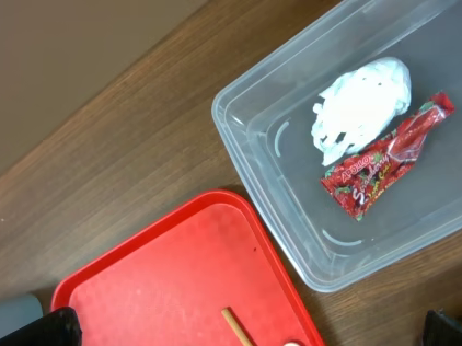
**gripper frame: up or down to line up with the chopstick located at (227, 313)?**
The gripper should go down.

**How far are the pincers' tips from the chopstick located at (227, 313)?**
About 30.1 cm from the chopstick located at (227, 313).

